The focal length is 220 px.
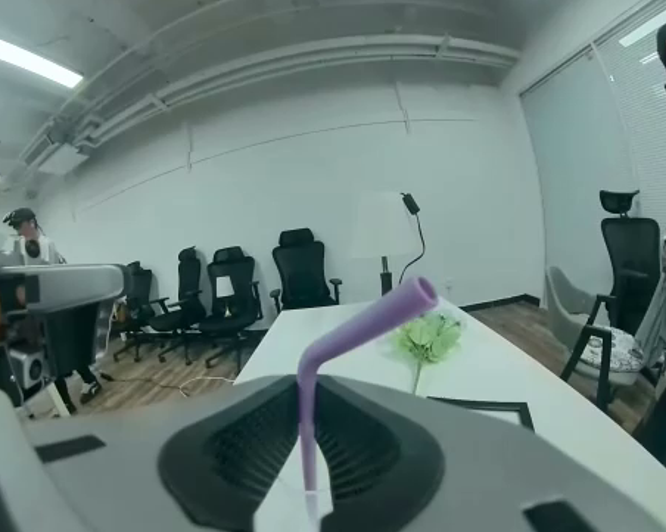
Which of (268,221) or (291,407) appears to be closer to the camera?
(291,407)

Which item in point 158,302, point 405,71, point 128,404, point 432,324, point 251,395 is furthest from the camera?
point 158,302

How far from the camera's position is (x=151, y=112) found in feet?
5.542

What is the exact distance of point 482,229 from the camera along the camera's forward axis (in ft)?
7.220

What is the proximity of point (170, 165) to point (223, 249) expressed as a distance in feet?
4.412

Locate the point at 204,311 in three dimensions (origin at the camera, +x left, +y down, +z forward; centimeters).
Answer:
(142.9, 50.8, 220.4)

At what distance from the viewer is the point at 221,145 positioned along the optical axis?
2172 mm

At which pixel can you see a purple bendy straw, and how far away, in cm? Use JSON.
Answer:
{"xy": [310, 416], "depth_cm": 9.7}

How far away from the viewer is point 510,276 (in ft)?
7.390

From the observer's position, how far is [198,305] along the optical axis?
7.121 feet

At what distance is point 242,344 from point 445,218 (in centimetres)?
250.4

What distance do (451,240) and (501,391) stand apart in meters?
2.223

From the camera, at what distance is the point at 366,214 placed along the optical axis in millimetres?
627

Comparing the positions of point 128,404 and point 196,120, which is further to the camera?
point 196,120

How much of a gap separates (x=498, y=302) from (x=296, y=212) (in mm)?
2522

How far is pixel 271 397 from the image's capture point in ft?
0.279

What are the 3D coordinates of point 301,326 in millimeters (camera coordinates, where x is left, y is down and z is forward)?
(99, 192, 682)

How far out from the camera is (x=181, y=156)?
2184 mm
